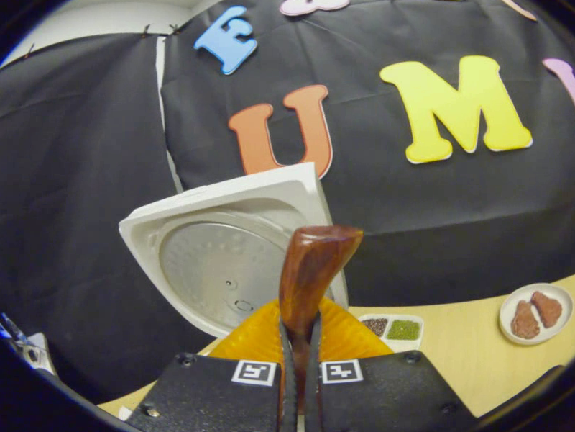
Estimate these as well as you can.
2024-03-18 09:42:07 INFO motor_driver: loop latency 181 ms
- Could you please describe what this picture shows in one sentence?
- A robot gripper holds a brown wooden-looking object near a tilted white item with a round silvery centre, with a light wooden table, small dishes of food-like items and a black curtain with colourful letters behind.
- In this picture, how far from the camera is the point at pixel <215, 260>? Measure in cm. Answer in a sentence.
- It's 22.0 centimetres away.
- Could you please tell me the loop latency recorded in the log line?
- The recorded loop latency is 181 ms.
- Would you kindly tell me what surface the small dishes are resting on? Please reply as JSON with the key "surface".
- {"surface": "light wooden table"}
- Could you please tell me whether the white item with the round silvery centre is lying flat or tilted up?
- Tilted up
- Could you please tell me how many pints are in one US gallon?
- 8 pints
